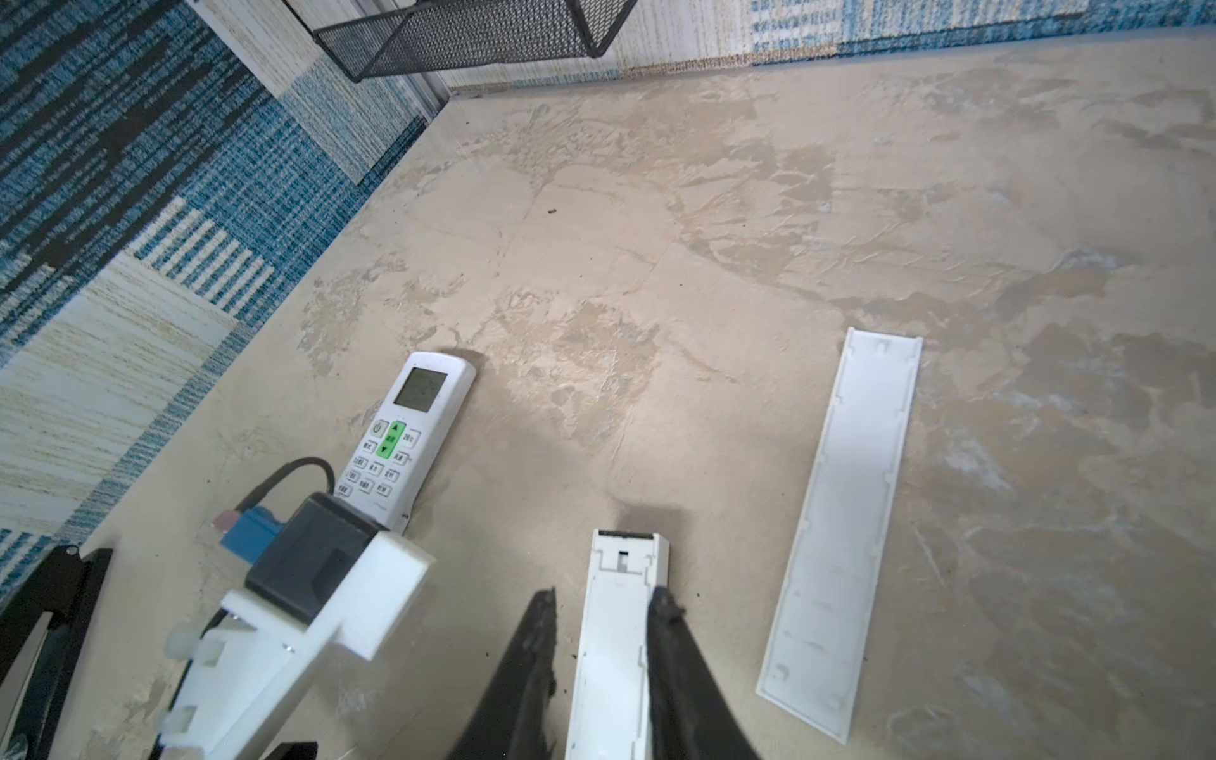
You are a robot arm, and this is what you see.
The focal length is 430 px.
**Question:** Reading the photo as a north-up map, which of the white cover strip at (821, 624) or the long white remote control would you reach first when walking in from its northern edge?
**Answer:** the long white remote control

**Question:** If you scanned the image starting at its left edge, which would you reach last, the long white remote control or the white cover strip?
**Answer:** the white cover strip

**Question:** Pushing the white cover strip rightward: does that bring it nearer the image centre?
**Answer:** no

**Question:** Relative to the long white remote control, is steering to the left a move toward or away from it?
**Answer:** toward

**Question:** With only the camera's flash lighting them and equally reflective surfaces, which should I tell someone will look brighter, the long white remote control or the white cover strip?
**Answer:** the white cover strip

